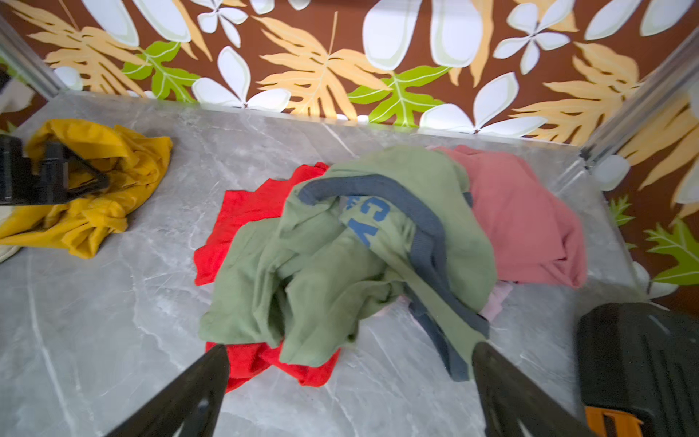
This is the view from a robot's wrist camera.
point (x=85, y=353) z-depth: 0.297 m
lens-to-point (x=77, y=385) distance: 0.280 m
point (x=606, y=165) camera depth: 0.478 m
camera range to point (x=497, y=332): 0.307 m
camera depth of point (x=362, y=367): 0.288 m
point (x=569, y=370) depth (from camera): 0.287 m
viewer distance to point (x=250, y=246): 0.297 m
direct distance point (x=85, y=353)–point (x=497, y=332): 0.508 m
